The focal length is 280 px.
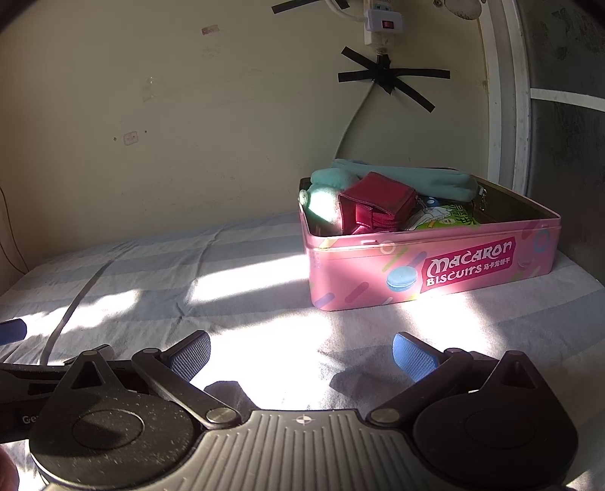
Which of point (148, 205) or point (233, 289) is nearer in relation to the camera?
point (233, 289)

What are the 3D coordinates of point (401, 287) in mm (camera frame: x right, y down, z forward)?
(80, 21, 232)

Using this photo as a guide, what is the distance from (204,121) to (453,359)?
50.2cm

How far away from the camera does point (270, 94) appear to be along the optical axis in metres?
0.42

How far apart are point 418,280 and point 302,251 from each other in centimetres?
16.6

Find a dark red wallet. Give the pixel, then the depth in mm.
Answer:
(374,204), 265 mm

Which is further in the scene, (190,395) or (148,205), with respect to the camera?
(148,205)

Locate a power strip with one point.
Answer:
(382,27)

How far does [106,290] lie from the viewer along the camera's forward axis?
1.060 feet

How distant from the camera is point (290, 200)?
503 mm

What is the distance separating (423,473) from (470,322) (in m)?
0.20

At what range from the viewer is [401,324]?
0.22 meters

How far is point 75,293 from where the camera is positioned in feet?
1.06

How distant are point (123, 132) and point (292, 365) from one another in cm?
52.1

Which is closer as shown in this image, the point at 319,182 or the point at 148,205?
the point at 319,182

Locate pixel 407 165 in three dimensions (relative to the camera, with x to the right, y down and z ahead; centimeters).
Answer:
(19.0, -18.7, 48.9)

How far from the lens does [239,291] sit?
290 millimetres

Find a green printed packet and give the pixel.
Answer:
(450, 220)

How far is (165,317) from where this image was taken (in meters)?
0.26

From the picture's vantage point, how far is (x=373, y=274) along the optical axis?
0.734 feet
